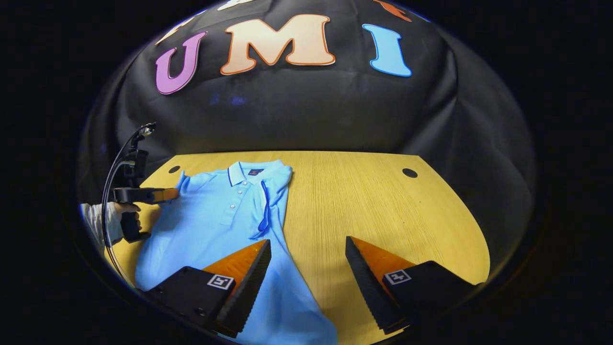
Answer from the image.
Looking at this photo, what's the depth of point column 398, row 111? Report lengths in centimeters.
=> 43.6 centimeters.
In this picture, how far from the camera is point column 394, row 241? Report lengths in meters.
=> 0.223 meters.
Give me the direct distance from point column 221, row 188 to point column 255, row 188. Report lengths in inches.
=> 3.7 inches.
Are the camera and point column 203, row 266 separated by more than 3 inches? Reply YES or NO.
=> YES.
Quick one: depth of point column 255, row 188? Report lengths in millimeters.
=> 341 millimeters.
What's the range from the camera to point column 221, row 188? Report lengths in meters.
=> 0.345 meters.
